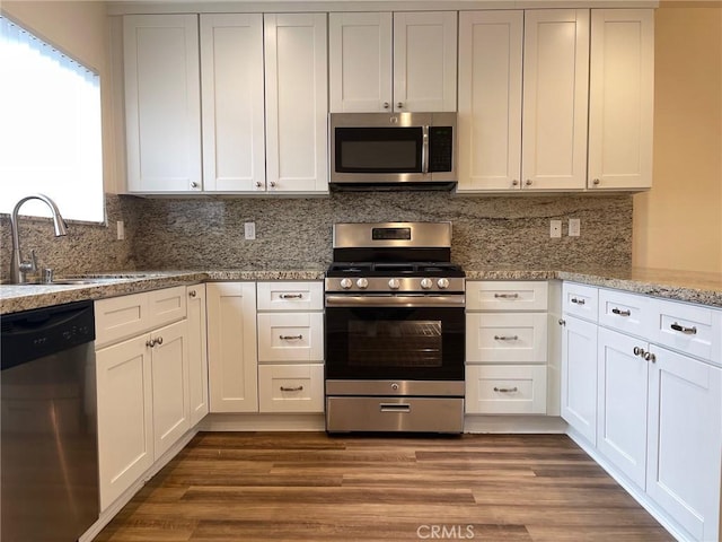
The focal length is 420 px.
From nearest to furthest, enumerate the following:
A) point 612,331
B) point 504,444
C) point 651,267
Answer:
point 612,331
point 504,444
point 651,267

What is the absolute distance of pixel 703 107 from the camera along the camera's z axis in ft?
8.71

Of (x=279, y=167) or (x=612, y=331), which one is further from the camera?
(x=279, y=167)

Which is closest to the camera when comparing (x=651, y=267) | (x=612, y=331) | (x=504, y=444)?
(x=612, y=331)

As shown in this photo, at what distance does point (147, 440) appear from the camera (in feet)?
5.64

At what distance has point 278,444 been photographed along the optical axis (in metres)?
2.21

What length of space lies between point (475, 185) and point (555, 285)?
704mm

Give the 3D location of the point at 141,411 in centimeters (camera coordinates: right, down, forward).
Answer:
(-87, 55, 167)

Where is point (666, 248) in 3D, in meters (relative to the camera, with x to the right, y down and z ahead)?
(1.96, -0.14, 2.72)

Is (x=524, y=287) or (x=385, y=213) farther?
(x=385, y=213)

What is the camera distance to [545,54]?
2.36m

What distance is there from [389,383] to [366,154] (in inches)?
50.0

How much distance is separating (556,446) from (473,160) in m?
1.60

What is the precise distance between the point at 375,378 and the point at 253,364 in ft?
2.20

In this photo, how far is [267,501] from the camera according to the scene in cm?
170

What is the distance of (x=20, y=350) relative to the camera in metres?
1.10

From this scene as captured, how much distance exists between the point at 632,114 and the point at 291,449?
2.60 meters

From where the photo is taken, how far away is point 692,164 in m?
2.67

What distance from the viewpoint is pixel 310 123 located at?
242cm

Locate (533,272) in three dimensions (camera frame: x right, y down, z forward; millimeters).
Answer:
(917, 9, 2252)

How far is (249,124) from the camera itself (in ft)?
7.98

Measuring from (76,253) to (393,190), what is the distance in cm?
179

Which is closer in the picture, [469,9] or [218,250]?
[469,9]
